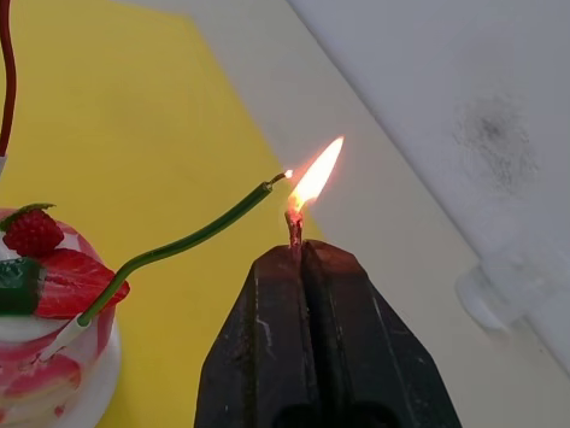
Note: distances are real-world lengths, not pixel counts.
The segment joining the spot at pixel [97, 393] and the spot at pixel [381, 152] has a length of 0.51 m.
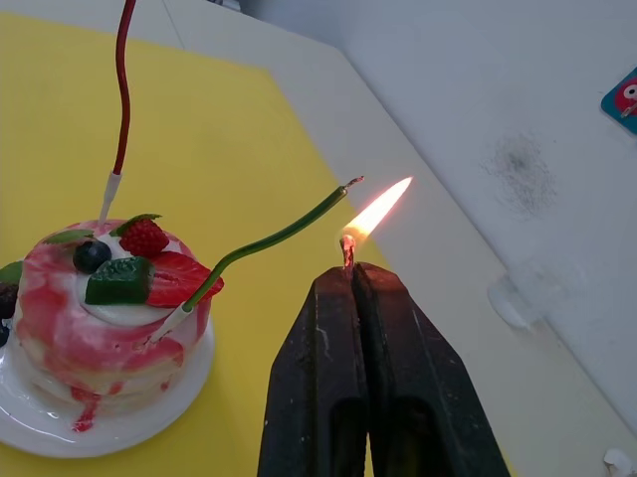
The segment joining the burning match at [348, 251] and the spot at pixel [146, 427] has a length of 0.16 m.
